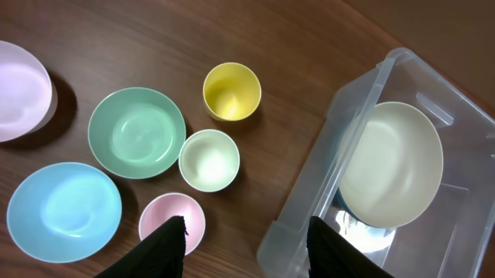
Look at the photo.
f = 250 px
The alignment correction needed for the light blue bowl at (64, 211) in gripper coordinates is 24.9 cm to the left and 16.3 cm down.
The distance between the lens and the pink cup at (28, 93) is 33.3 cm.
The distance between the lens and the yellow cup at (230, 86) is 38.9 cm.
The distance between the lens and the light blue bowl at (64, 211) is 33.7 cm.
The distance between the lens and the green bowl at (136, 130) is 36.8 cm.
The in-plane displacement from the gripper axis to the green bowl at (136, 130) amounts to 16.4 cm to the left and 7.7 cm down.
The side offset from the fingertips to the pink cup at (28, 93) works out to 29.5 cm to the left.
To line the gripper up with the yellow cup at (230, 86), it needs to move 2.7 cm to the left.
